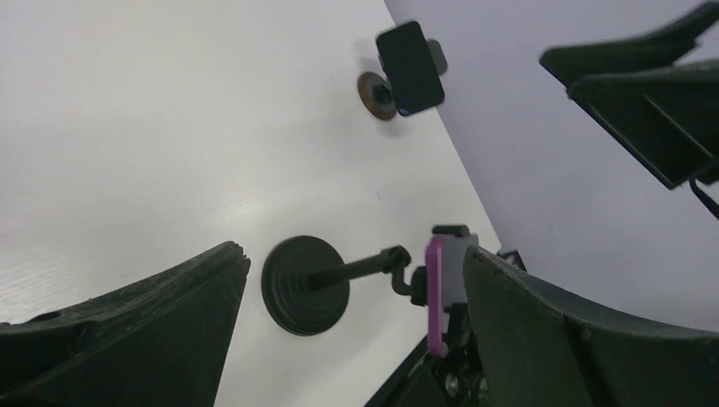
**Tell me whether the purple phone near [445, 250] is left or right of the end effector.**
right

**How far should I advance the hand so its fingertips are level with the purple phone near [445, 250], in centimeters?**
roughly 4 centimeters

